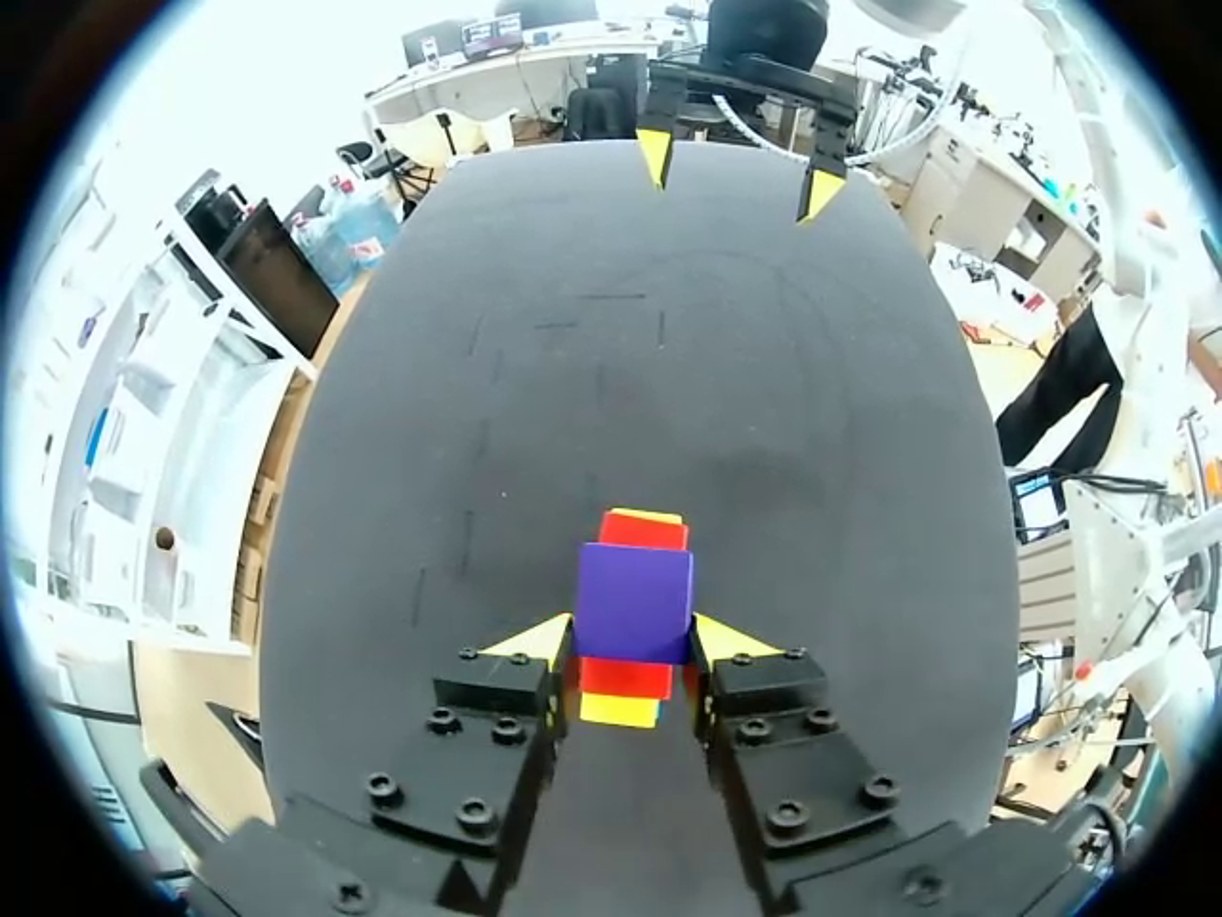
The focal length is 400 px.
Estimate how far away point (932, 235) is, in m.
1.220
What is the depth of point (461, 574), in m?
0.251
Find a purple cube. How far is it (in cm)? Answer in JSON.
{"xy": [634, 591], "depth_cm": 9.8}
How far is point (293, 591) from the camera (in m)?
0.242
